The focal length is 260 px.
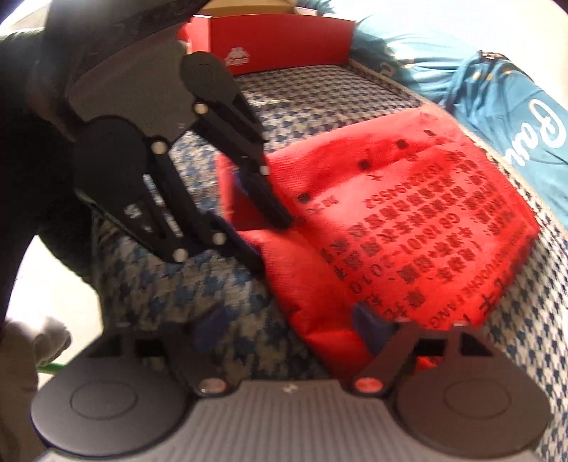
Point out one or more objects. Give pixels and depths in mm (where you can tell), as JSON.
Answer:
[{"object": "dark sleeve", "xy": [21, 142]}, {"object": "bag", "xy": [408, 220], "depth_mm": 205}, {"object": "red box", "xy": [280, 39], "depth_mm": 381}, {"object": "white glove", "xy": [36, 341]}]

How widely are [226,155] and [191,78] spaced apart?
0.062 m

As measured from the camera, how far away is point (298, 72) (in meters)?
0.432

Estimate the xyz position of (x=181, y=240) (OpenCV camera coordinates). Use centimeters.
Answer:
(-6.1, -0.5, 13.8)

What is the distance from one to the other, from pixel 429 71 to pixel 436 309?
0.468 m

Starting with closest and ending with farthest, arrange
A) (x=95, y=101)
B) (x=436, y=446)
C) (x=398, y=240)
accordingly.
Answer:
(x=436, y=446) < (x=95, y=101) < (x=398, y=240)

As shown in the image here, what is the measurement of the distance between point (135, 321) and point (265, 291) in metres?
0.099

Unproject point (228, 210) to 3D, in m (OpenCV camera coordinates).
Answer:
(-0.049, -0.029, 0.203)

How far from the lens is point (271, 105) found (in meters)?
0.338

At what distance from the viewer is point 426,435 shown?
0.034 m

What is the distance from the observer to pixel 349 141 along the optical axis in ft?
0.818

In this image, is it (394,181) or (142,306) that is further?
(394,181)

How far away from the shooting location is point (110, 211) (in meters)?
0.105

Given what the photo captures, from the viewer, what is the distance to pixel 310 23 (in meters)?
0.378

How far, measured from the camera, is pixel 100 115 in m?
0.093

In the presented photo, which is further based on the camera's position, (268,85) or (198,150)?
(268,85)

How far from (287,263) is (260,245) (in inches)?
1.00

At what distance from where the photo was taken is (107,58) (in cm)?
8.3
